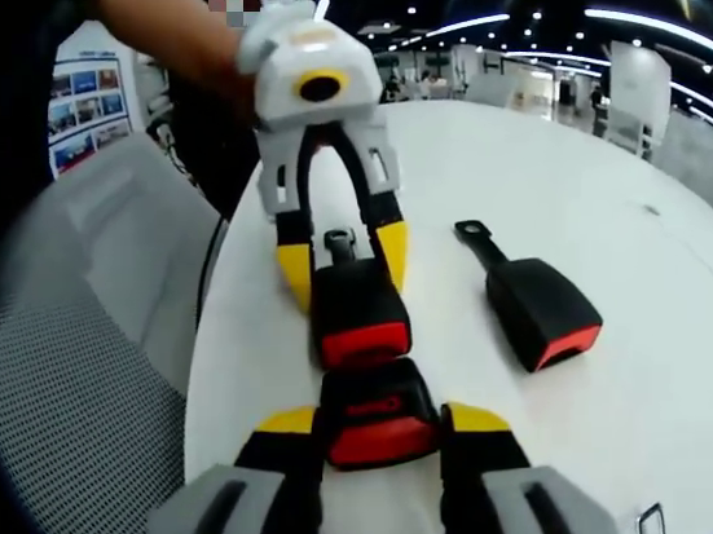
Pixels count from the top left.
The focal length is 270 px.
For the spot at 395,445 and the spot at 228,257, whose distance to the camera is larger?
spot at 228,257

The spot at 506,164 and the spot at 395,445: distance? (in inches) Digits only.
17.2

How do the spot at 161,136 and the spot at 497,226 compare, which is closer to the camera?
spot at 497,226

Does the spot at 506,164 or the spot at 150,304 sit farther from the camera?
spot at 506,164

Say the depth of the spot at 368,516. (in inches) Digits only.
3.2

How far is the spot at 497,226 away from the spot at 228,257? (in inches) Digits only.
10.9

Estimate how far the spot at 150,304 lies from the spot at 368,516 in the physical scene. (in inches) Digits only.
8.8

